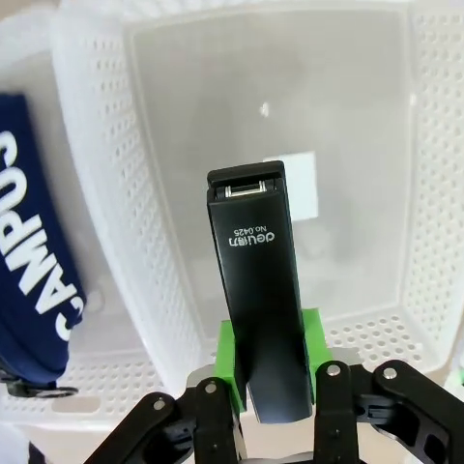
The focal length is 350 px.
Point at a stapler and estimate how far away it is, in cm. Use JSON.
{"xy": [262, 289], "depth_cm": 12.4}
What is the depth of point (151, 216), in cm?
21.3
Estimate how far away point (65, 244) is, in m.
0.225
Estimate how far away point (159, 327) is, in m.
0.206
